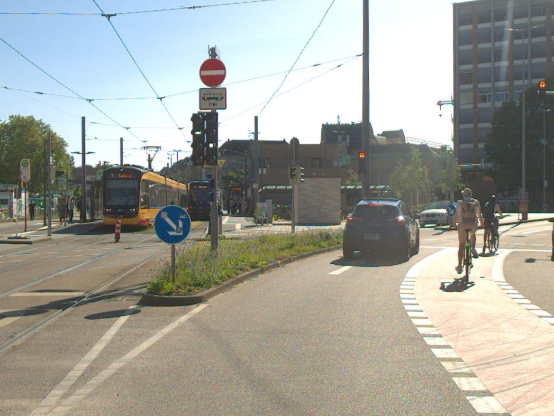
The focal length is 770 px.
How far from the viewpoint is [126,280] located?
15161 millimetres

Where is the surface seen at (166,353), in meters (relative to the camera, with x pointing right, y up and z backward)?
(-1.16, -1.44, -8.01)

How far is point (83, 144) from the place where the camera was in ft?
177

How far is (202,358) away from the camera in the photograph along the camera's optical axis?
7.82m

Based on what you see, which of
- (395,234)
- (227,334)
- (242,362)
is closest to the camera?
(242,362)

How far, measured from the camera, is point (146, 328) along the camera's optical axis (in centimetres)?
933

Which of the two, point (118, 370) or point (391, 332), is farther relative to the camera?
point (391, 332)

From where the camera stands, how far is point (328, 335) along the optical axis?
9.03 m

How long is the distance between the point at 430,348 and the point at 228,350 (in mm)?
2220

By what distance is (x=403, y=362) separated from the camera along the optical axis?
7662 mm

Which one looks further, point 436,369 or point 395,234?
point 395,234

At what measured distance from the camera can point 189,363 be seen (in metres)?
7.49

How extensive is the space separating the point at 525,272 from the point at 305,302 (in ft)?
24.8

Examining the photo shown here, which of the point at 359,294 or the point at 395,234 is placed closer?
the point at 359,294

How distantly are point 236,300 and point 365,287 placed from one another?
120 inches

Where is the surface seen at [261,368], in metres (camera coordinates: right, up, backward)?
(-0.15, -1.45, -7.24)

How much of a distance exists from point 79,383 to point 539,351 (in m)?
4.85

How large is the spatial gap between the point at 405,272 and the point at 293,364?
969cm

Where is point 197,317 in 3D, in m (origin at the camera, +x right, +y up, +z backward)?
(-1.07, -1.40, -10.30)

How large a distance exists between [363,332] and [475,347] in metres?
1.51

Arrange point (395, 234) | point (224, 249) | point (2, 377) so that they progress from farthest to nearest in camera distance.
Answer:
point (395, 234) > point (224, 249) > point (2, 377)

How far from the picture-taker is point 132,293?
1280cm

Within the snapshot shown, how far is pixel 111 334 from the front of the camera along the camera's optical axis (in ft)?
29.6
